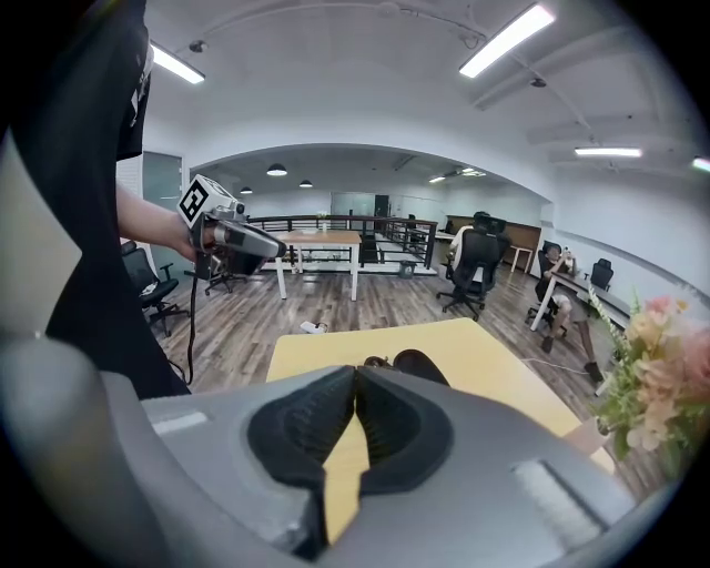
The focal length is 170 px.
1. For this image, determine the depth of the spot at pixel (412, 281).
~283.9 cm
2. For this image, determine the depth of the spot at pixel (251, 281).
~256.5 cm
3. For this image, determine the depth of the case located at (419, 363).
~31.9 cm
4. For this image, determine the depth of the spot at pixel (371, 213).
~502.4 cm
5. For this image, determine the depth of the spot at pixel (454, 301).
~193.2 cm
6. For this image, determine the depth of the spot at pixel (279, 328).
~157.9 cm
